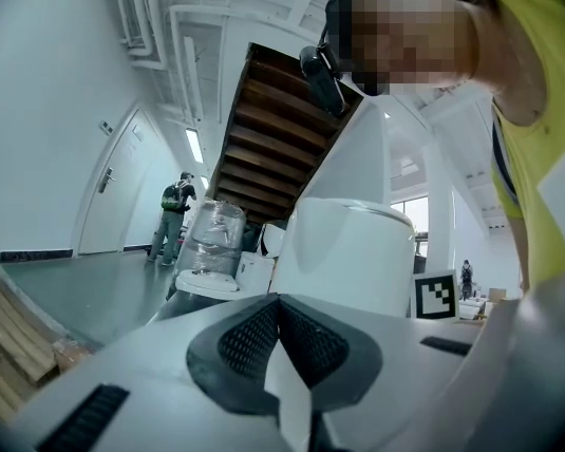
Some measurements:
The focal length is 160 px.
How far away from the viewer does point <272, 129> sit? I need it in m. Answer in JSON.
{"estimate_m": 1.75}
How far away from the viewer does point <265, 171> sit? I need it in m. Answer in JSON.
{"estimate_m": 2.27}
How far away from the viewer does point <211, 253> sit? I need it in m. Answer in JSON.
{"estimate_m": 1.43}
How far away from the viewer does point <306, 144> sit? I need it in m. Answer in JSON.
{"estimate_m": 1.89}
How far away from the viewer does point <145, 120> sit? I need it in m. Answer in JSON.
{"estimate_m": 1.66}
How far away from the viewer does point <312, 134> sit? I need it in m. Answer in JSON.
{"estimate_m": 1.79}
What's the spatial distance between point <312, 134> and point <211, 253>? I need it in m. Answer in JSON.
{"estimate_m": 1.79}
